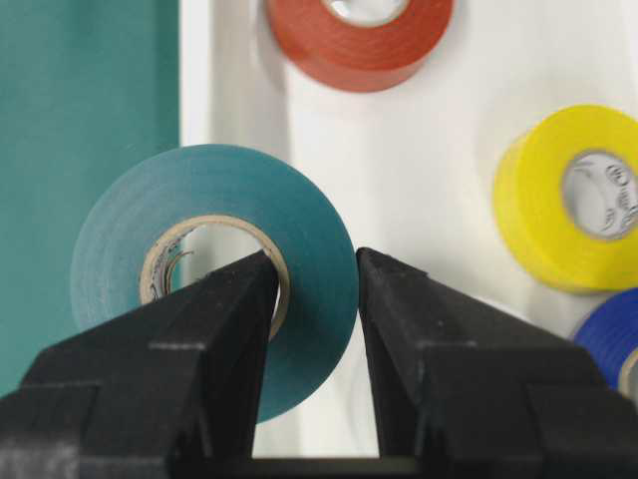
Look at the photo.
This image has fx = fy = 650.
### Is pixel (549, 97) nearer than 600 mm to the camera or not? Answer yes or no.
yes

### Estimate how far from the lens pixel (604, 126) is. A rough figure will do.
261 mm

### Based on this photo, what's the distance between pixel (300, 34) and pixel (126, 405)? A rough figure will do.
195 mm

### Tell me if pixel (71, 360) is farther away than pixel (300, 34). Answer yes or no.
no

